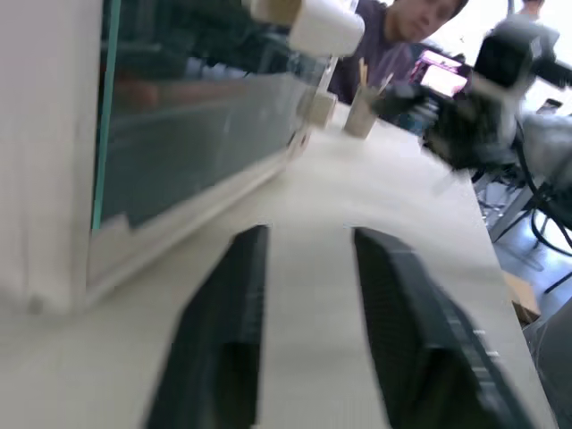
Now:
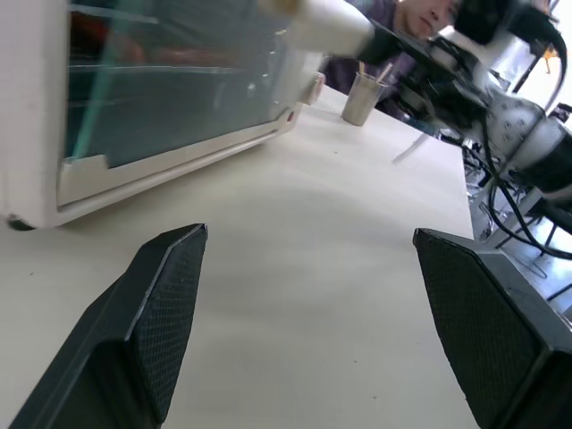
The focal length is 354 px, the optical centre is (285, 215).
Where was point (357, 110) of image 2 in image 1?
[359, 122]
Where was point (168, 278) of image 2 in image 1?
on the gripper
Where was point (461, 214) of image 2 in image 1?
[478, 229]
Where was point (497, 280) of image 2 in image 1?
on the gripper
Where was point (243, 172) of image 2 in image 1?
[257, 204]
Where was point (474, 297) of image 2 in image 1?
on the gripper
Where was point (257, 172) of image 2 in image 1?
[272, 203]
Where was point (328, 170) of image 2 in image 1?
[342, 192]
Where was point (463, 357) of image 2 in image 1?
on the gripper
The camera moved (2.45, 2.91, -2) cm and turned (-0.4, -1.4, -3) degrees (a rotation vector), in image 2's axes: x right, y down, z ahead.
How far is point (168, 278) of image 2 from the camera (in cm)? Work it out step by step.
In image 1: it moves with the camera, so can't triangulate
Depth ≈ 7.1 cm
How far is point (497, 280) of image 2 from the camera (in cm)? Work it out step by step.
In image 1: it moves with the camera, so can't triangulate
Depth ≈ 6.7 cm
